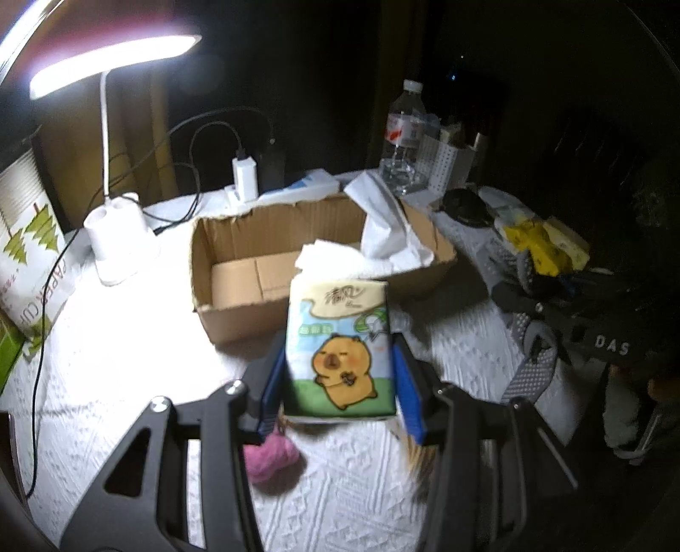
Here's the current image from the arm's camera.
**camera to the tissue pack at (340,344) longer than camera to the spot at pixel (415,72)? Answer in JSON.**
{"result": false}

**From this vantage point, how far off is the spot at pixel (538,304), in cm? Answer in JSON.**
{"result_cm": 12}

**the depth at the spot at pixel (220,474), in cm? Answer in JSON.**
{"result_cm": 4}

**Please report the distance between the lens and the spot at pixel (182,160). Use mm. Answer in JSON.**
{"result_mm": 464}

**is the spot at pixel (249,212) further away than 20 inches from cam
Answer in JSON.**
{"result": false}

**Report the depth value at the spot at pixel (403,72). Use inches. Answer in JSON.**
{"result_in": 30}

